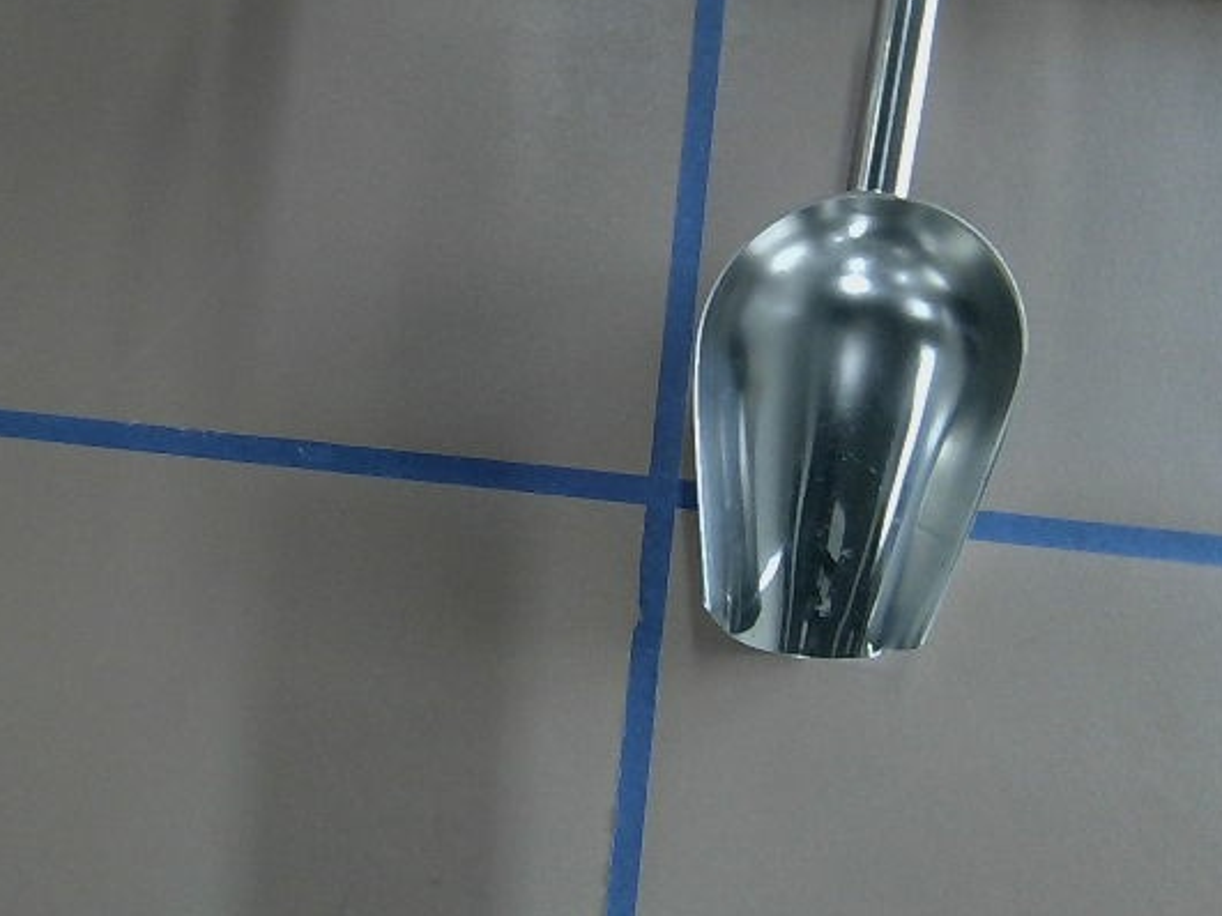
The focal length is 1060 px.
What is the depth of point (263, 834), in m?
0.365
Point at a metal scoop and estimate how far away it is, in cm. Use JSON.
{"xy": [857, 362], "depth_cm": 32.8}
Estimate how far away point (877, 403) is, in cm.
32.9
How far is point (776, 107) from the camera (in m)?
0.372
